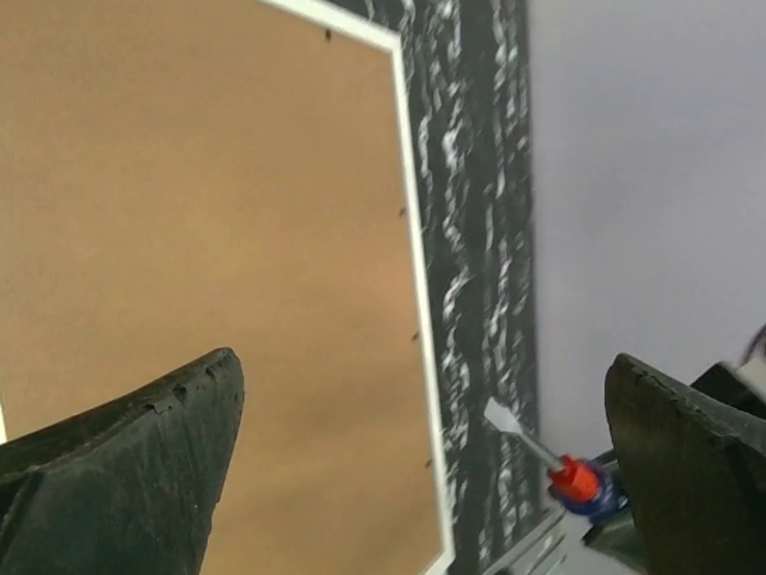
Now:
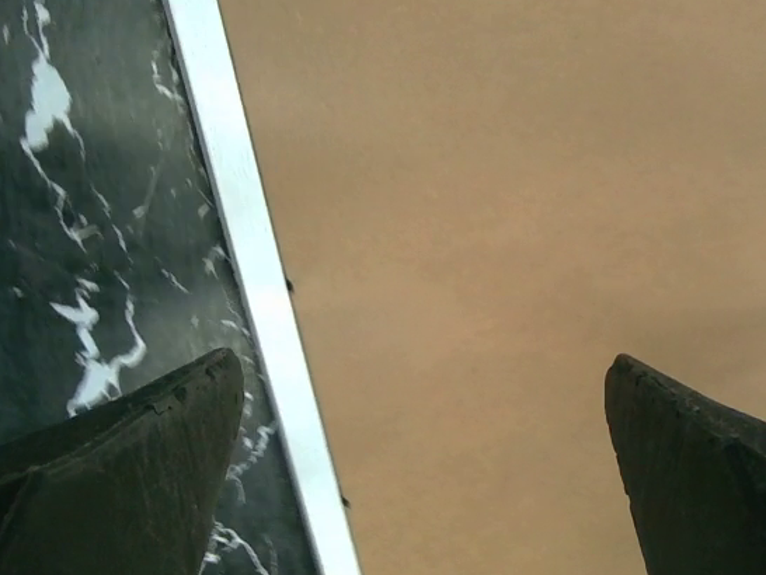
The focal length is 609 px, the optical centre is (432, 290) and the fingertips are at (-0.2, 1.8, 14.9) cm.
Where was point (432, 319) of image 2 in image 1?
[125, 284]
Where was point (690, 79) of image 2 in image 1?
[331, 140]
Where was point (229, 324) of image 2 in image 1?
out of view
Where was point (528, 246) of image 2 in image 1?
[213, 236]
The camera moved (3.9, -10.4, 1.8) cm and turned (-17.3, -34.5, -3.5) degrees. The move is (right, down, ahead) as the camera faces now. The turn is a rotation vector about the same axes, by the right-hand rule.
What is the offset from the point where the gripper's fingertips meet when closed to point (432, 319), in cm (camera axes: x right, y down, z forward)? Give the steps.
Match in image 1: (125, 284)
Lens distortion: small
Without the rotation = (125, 284) rotated by (17.3, 34.5, 3.5) degrees = (519, 92)
Shift in y = 92 − 319 = -227 px
Pixels from centre = 92 − 290 = -198 px
Depth = (focal length × move down − pixels from centre × move ahead) / shift = (609 × (-10.4) − (-198) × 1.8) / (-227) = (-6333.6 − (-356.4)) / (-227) = -5977.2 / (-227) = 26.3 cm
Right of the camera = (x − centre x) × depth / focal length = (432 − 432) × 26.3 / 609 = 0.0 cm
Down from the camera = (y − centre y) × depth / focal length = (319 − 290) × 26.3 / 609 = 1.3 cm
From the fingertips = (right, down, depth) − fingertips = (0.0, 1.3, 26.3) − (-0.2, 1.8, 14.9) = (0.2, -0.5, 11.4) cm
Is that point where the fingertips would close? no
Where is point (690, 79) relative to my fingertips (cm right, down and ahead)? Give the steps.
Match in image 1: (331, 140)
Lens distortion: small
Without the rotation = (331, 140) rotated by (17.3, 34.5, 3.5) degrees = (753, -107)
Shift in y = -107 − 79 = -186 px
Pixels from centre = -107 − 290 = -397 px
Depth = (focal length × move down − pixels from centre × move ahead) / shift = (609 × (-10.4) − (-397) × 1.8) / (-186) = (-6333.6 − (-714.6)) / (-186) = -5619 / (-186) = 30.2 cm
Right of the camera ≈ 13.0 cm
Down from the camera ≈ -10.6 cm
From the fingertips = (right, down, depth) − fingertips = (13.0, -10.6, 30.2) − (-0.2, 1.8, 14.9) = (13.2, -12.4, 15.3) cm
Is that point where the fingertips would close? no
